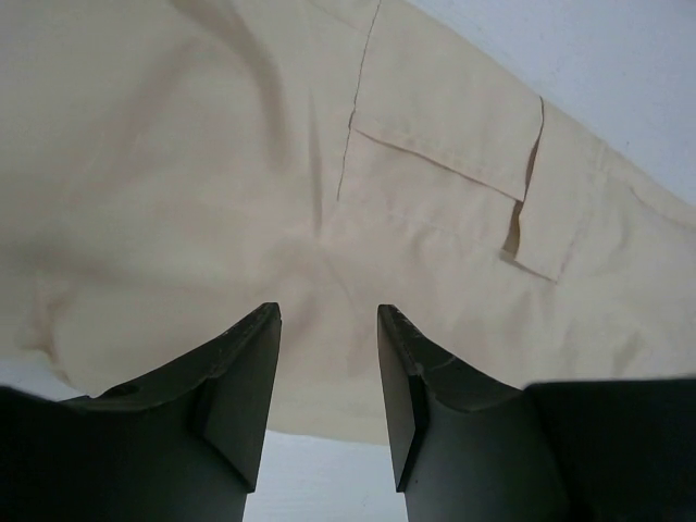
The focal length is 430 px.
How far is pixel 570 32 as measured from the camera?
0.302 m

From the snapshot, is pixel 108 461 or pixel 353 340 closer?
pixel 108 461

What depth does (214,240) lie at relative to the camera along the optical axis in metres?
0.236

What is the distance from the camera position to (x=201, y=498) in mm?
72

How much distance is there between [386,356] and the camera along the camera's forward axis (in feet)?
0.408

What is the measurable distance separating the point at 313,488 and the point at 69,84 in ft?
0.921

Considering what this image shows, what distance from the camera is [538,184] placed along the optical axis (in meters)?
0.318

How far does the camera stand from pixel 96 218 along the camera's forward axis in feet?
0.691

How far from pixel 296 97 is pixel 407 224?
0.105m

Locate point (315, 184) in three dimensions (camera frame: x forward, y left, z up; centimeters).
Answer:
(25.1, 2.1, 4.9)

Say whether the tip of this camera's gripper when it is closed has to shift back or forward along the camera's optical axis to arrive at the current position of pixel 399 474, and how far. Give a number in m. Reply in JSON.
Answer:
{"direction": "back", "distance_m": 0.050}

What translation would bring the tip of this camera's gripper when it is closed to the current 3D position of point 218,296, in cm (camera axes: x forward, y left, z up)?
(9.3, 7.0, 0.0)

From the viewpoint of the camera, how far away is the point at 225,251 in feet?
0.784

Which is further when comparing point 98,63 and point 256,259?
point 256,259

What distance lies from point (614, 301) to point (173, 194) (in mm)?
379

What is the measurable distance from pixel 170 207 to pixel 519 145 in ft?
0.776

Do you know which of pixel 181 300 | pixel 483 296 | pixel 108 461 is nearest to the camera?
pixel 108 461

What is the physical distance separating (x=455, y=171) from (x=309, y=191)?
104 millimetres

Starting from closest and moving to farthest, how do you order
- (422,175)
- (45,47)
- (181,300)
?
(45,47) < (181,300) < (422,175)

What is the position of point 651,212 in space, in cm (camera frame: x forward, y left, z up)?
(38.0, -27.2, 4.9)

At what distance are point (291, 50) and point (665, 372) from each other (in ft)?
1.574

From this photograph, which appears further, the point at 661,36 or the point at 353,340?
the point at 661,36

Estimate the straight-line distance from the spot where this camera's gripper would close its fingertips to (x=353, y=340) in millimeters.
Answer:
138

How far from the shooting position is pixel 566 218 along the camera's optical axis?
1.104ft

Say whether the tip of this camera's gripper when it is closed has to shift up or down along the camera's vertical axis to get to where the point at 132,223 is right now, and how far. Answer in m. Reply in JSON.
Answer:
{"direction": "up", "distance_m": 0.039}

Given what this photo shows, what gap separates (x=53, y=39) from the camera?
190 millimetres

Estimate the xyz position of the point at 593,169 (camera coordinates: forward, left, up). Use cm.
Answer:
(33.8, -19.4, 7.9)
